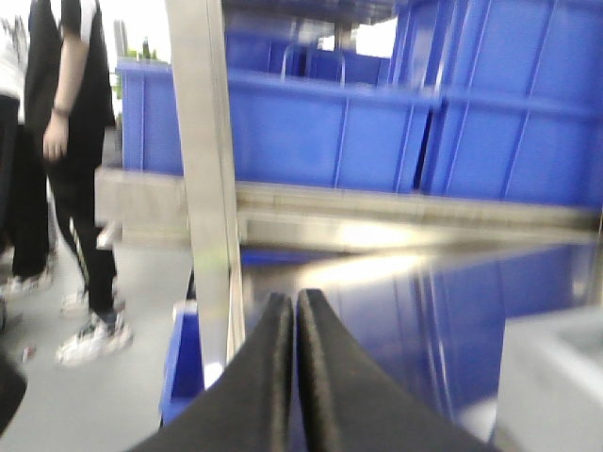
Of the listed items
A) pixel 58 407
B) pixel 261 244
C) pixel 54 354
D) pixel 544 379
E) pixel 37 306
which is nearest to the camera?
pixel 544 379

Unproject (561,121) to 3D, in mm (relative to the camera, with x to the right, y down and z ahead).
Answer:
(418, -132, 727)

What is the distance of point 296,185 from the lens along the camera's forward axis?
2.327ft

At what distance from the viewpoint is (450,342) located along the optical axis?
441 mm

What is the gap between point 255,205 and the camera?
0.660 m

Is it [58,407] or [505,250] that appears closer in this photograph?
[505,250]

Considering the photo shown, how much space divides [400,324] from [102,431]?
4.243 feet

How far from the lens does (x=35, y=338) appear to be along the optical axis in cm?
192.3

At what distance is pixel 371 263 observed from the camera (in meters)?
0.625

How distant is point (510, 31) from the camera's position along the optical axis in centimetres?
68.5

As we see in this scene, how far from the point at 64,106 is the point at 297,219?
52.45 inches

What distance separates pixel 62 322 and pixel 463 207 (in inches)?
74.67

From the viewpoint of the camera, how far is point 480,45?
2.254ft

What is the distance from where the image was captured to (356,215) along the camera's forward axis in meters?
0.685

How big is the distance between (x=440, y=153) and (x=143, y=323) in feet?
5.398

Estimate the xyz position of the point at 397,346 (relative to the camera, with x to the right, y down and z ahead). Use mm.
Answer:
(99, 131, 440)

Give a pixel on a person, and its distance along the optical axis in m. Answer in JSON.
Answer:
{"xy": [66, 169], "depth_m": 1.742}

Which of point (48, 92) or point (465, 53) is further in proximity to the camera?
point (48, 92)
